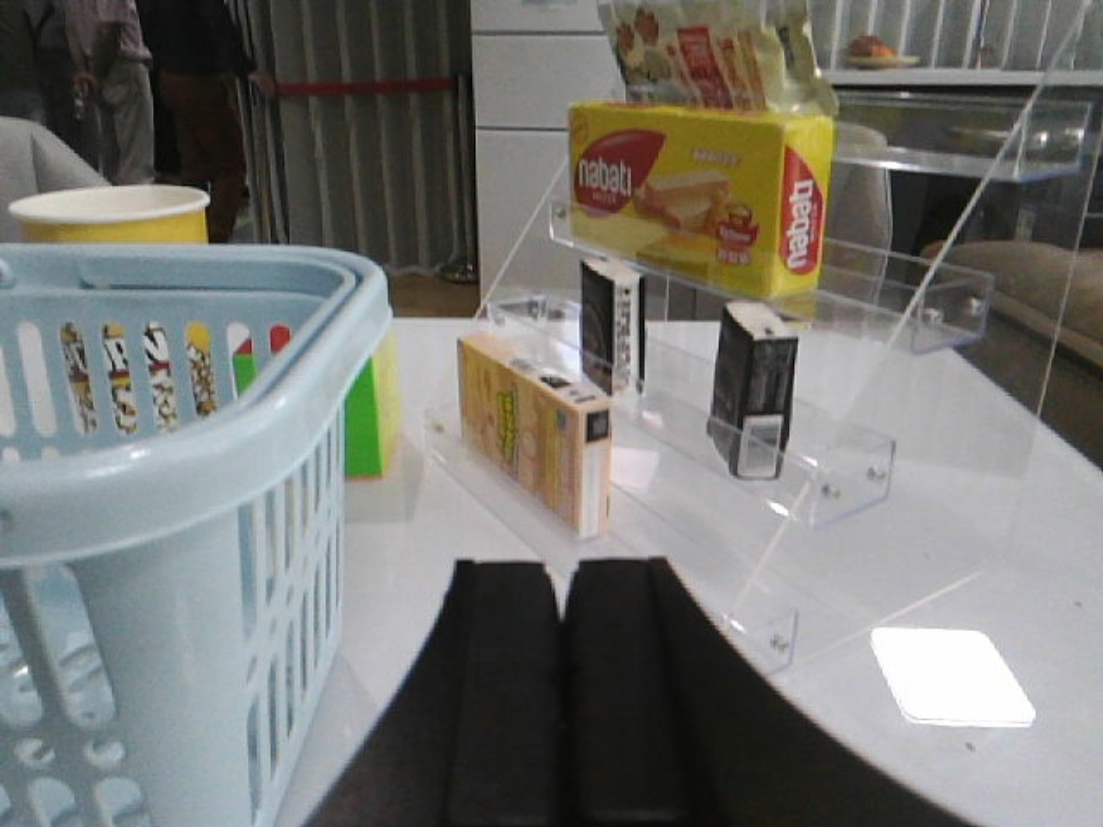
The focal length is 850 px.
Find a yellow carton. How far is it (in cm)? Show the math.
Position in the image: (710, 197)
Endpoints: (692, 276), (702, 109)
Apparent span = √((702 - 692)² + (276 - 109)²) = 167 px
Physical span ≈ 9.4 cm
Distance from the camera = focal length · physical span / apparent span = 850 · 9.4 / 167 = 47.8 cm
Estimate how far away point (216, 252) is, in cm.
38.8
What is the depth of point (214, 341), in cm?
38.9
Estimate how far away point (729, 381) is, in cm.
41.8
